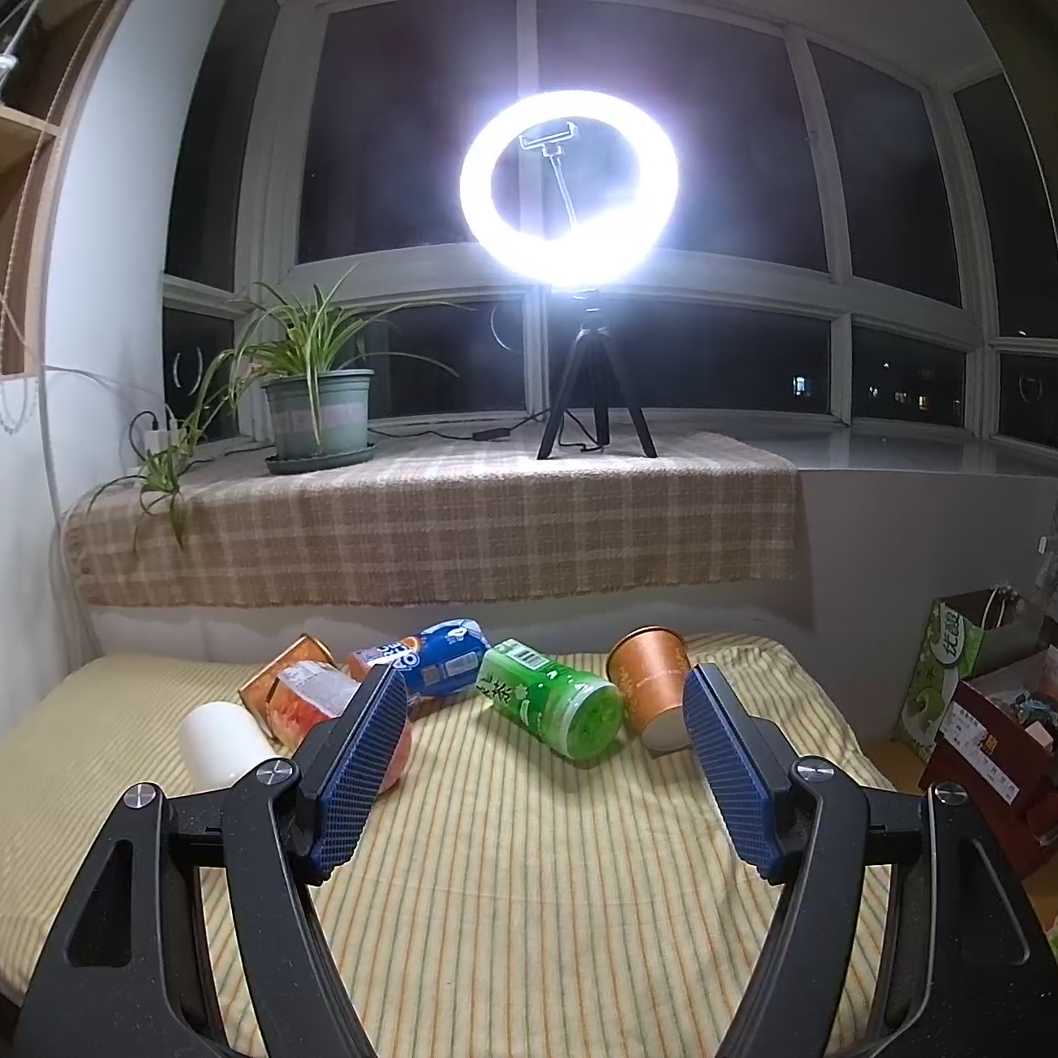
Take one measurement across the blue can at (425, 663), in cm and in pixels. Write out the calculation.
True span ≈ 5.6 cm
Edges: (415, 635), (437, 695)
Span in the image = √((437 - 415)² + (695 - 635)²) = 64 px
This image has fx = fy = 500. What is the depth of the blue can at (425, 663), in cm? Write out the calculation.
Depth = focal length · true span / span in the image = 500 · 5.6 / 64 = 43.8 cm
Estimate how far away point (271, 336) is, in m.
1.057
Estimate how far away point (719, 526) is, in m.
0.502
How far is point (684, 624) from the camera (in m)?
0.540
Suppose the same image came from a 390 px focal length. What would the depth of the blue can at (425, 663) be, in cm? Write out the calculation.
Depth = focal length · true span / span in the image = 390 · 5.6 / 64 = 34.1 cm
